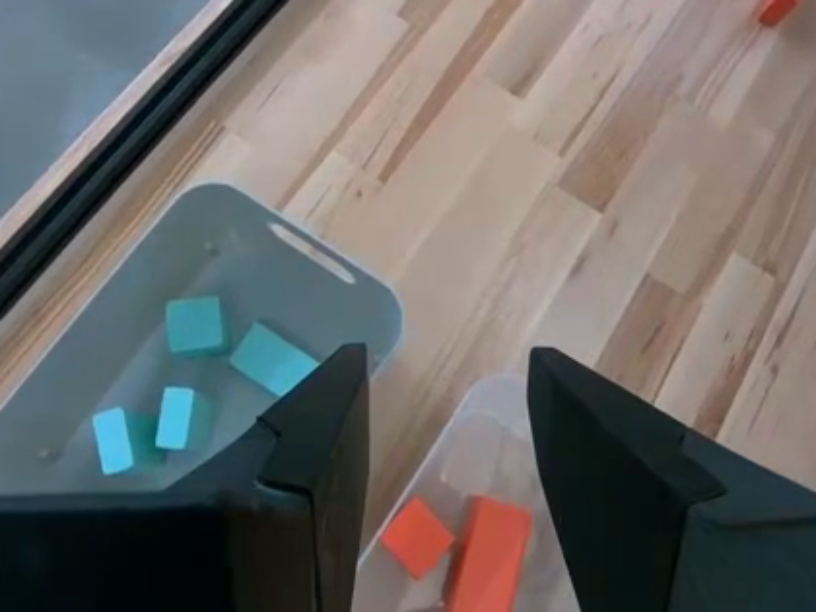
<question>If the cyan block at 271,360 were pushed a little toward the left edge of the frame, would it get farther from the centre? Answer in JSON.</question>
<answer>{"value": "yes"}</answer>
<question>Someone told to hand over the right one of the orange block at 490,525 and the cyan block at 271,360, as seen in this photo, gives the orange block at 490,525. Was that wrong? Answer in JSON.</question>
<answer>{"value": "no"}</answer>
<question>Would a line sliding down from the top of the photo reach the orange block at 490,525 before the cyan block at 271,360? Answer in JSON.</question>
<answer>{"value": "no"}</answer>
